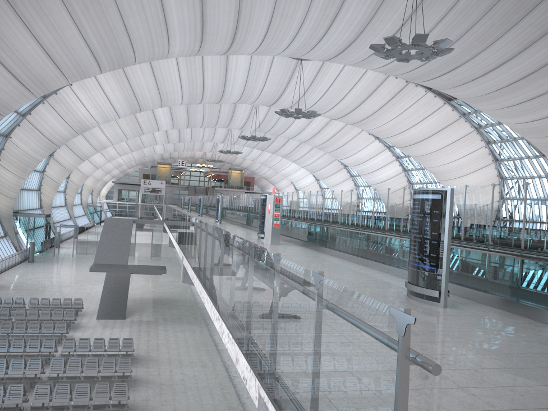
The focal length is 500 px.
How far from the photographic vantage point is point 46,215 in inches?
1946

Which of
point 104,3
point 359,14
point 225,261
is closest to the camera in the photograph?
point 225,261

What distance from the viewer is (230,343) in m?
5.51

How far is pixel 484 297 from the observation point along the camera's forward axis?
8405 mm

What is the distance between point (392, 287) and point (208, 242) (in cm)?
382

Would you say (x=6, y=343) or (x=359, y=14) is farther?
(x=359, y=14)

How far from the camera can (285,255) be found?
14406 mm

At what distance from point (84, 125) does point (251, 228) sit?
83.9ft

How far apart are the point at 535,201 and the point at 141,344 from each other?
56.8 feet

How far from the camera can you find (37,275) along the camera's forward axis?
123 feet

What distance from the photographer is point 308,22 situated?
2907cm

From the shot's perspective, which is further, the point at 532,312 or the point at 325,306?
the point at 532,312

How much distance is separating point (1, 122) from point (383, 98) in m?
33.1

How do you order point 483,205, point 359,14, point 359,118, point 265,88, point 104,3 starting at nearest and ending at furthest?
point 483,205 < point 104,3 < point 359,14 < point 265,88 < point 359,118

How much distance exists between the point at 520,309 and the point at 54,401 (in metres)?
12.5

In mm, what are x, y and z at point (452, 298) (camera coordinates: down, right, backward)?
(1638, 3146, -8780)

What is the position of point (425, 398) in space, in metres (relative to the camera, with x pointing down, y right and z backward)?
(1.51, 1.18, -3.90)

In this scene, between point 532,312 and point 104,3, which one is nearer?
point 532,312

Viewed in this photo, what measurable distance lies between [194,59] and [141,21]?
15738mm

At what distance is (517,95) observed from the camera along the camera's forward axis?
113 feet

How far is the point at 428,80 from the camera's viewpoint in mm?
36418

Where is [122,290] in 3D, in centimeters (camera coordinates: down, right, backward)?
(489, -868, -2846)

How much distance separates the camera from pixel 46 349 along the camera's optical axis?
62.4 ft
